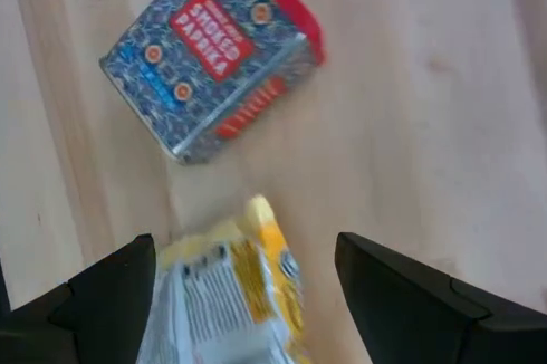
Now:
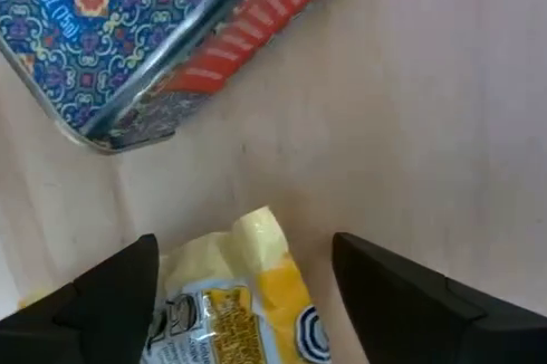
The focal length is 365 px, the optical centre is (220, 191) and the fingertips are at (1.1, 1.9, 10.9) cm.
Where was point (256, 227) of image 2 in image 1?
[257, 207]
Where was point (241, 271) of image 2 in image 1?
[248, 233]
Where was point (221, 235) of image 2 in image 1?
[235, 216]
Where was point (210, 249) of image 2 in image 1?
[230, 223]
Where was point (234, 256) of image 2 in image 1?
[244, 226]
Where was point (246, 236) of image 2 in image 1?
[252, 211]
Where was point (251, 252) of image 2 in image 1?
[254, 220]
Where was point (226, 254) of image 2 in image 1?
[238, 225]
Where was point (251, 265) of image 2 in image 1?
[254, 226]
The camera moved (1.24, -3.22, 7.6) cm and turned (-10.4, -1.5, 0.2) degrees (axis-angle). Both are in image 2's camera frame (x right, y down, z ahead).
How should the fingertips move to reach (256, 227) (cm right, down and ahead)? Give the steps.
In image 1: (257, 207)
Lens distortion: small
With the camera's turn undone = (257, 207) rotated by (10.4, 1.5, -0.2) degrees = (267, 140)
Parallax in y = 140 - 227 = -87 px
Pixels from centre = 140 - 191 = -51 px
Depth = (focal length * move down - pixels from centre * move ahead) / parallax = (365 * (-3.22) - (-51) * 7.6) / (-87) = (-1175.3 - (-387.6)) / (-87) = -787.7 / (-87) = 9.1 cm
Right of the camera = (x - centre x) * depth / focal length = (256 - 220) * 9.1 / 365 = 0.9 cm
Down from the camera = (y - centre y) * depth / focal length = (227 - 191) * 9.1 / 365 = 0.9 cm
From the fingertips = (right, down, depth) - fingertips = (0.9, 0.9, 9.1) - (1.1, 1.9, 10.9) = (-0.2, -1.0, -1.8) cm
Would the fingertips close on that exact spot? maybe
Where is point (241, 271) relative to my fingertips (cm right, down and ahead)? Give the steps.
In image 1: (248, 233)
Lens distortion: small
With the camera's turn undone = (248, 233) rotated by (10.4, 1.5, -0.2) degrees = (258, 166)
Parallax in y = 166 - 271 = -105 px
Pixels from centre = 166 - 191 = -25 px
Depth = (focal length * move down - pixels from centre * move ahead) / parallax = (365 * (-3.22) - (-25) * 7.6) / (-105) = (-1175.3 - (-190)) / (-105) = -985.3 / (-105) = 9.4 cm
Right of the camera = (x - centre x) * depth / focal length = (241 - 220) * 9.4 / 365 = 0.5 cm
Down from the camera = (y - centre y) * depth / focal length = (271 - 191) * 9.4 / 365 = 2.1 cm
From the fingertips = (right, down, depth) - fingertips = (0.5, 2.1, 9.4) - (1.1, 1.9, 10.9) = (-0.6, 0.2, -1.5) cm
Would the fingertips close on that exact spot? yes
